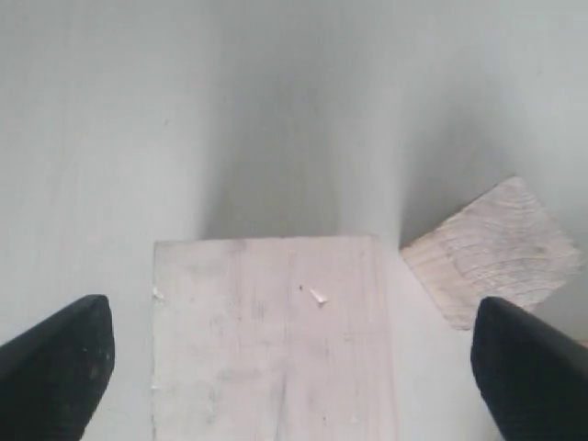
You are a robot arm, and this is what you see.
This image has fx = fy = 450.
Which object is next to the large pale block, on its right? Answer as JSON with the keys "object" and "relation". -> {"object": "smaller pale block", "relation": "next to the large pale block, on its right"}
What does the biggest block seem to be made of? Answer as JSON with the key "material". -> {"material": "wood"}
Judging by depth only, is the surface at [492, 141] nearer to the viewer than the smaller block at [491, 248]? (yes/no) -> no
What's the spatial distance between the smaller block at [491, 248] and the surface at [424, 73]? Report lengths in centimeters. Round it. -> around 12 centimeters
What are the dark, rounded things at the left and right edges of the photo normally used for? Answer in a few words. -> Gripping and holding objects
